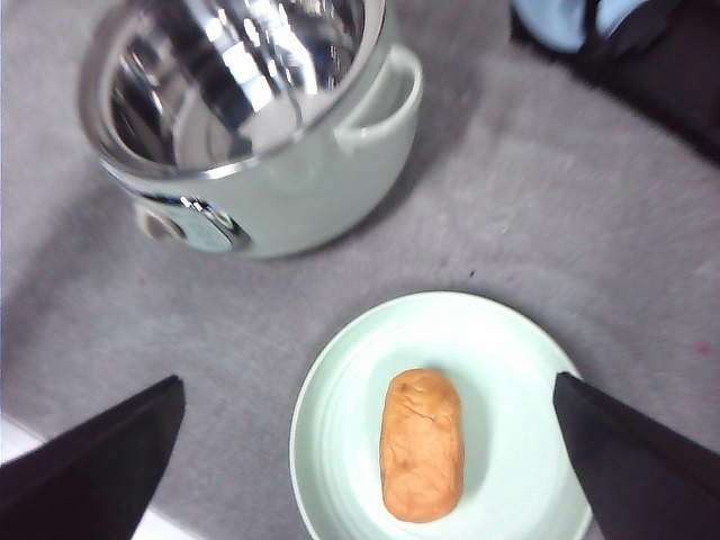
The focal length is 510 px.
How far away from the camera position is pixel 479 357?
0.360 metres

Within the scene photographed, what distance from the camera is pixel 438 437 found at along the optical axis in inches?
11.93

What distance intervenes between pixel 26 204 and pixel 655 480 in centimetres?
63.8

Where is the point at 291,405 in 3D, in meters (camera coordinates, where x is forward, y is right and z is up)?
(0.389, -0.059, -0.105)

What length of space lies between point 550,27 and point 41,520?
0.445 m

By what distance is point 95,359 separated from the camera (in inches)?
17.74

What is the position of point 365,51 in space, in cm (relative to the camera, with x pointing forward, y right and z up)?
(32.6, -0.3, 13.9)

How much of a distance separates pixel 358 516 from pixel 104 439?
288 millimetres

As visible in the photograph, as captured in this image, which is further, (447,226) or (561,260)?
(447,226)

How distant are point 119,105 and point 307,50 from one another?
15.8cm

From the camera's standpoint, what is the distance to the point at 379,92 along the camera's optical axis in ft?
1.104

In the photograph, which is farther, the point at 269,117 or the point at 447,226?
the point at 269,117

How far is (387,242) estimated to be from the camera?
0.423 m

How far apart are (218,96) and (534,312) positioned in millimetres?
319

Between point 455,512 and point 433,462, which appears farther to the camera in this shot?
point 455,512

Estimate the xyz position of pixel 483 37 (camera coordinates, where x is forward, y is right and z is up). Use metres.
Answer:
(0.483, 0.107, 0.218)

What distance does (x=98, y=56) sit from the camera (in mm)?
391

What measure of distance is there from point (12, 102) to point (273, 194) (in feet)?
1.663

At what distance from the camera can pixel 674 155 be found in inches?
15.42

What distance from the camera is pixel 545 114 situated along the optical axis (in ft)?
1.424

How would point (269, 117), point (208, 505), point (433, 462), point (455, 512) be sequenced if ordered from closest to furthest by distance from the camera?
point (433, 462) → point (455, 512) → point (208, 505) → point (269, 117)

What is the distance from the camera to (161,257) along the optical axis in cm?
47.6

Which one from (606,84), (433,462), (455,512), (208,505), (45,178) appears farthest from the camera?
(45,178)
